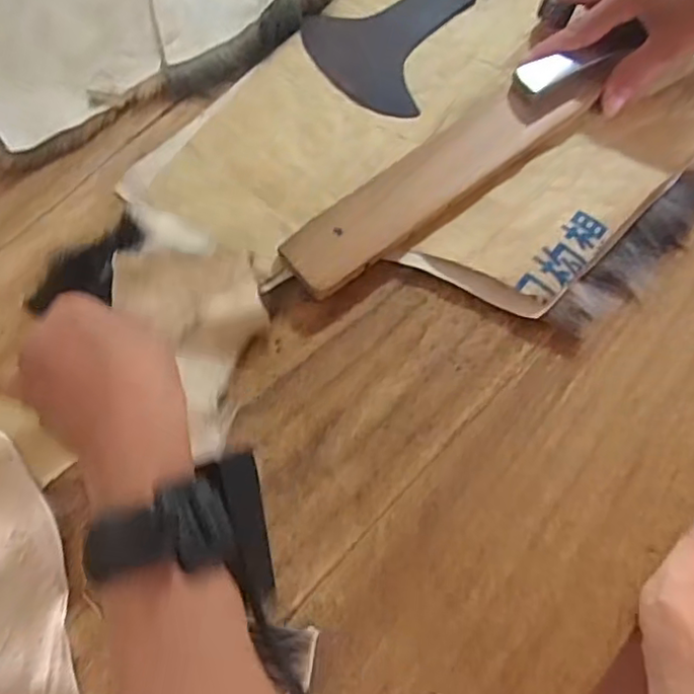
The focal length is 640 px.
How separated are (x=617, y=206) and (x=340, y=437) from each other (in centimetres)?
22.2

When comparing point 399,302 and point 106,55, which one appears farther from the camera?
point 106,55

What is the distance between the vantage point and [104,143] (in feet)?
1.48

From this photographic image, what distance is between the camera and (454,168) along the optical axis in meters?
0.41

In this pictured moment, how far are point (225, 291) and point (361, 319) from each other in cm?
8.5

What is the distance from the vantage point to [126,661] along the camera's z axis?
0.21m

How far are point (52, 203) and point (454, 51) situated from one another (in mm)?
303

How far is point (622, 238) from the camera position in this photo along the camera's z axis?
1.315ft

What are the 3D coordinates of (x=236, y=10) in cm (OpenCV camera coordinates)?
(-8.5, -25.6, 48.4)

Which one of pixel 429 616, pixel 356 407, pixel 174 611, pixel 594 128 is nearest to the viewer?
pixel 174 611

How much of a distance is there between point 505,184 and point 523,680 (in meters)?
0.28

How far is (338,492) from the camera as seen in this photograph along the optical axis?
35.5 centimetres

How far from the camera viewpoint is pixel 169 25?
47.3 centimetres

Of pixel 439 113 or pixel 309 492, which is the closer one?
pixel 309 492

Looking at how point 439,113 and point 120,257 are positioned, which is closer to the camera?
point 120,257

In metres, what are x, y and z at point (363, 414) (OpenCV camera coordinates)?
(0.008, 0.040, 0.373)

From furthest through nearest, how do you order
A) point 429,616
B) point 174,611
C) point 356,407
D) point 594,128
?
point 594,128 → point 356,407 → point 429,616 → point 174,611

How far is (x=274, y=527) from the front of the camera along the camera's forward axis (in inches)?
13.74

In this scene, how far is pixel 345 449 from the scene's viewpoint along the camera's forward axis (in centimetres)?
36.4

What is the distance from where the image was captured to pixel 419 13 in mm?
471

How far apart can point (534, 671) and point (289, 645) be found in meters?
0.12

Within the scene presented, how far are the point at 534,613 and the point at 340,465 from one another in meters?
0.12

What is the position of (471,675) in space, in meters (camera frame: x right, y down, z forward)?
(0.061, 0.163, 0.322)
